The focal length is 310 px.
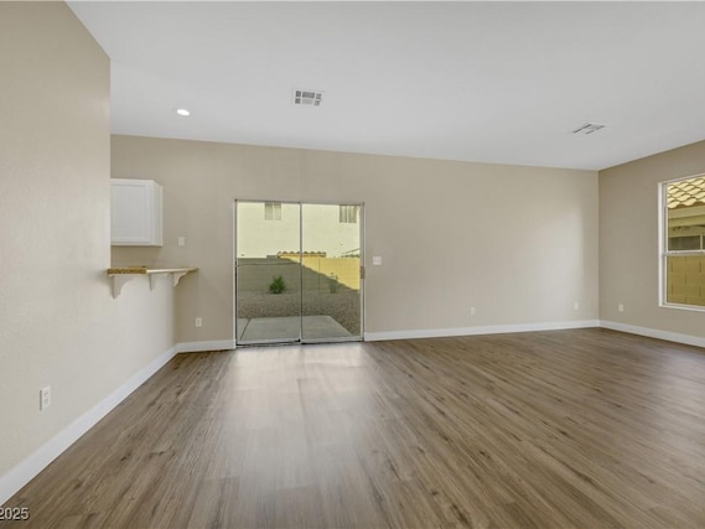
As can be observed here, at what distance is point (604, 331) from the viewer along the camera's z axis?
5.18m

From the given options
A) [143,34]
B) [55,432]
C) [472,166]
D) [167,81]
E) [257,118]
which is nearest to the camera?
[55,432]

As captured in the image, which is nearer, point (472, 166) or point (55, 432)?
point (55, 432)

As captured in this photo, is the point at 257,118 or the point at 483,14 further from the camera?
the point at 257,118

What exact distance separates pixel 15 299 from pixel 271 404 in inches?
67.4

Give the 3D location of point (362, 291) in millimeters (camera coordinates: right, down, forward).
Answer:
(150, 409, 4674)

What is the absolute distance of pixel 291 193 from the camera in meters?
4.43

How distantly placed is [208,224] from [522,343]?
463 cm

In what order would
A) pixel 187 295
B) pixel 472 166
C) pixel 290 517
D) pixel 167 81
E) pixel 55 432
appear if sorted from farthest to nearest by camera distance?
pixel 472 166 → pixel 187 295 → pixel 167 81 → pixel 55 432 → pixel 290 517

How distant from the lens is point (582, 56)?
2397 mm

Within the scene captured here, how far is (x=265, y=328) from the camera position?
15.2 feet

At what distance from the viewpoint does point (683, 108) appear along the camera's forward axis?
3.25m

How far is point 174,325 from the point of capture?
13.2ft

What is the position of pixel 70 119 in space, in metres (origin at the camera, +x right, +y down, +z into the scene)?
(-1.79, -0.92, 2.01)

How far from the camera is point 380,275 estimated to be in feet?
15.5

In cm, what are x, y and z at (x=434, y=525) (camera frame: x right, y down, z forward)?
(35, 111, 133)

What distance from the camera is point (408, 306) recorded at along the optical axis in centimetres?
482

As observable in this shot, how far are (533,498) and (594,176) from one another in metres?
6.02

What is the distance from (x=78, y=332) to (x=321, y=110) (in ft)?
9.21

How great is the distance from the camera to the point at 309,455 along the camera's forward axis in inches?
72.6

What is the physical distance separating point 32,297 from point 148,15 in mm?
1857

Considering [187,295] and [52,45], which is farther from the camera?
[187,295]

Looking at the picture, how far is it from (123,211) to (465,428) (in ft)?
13.3
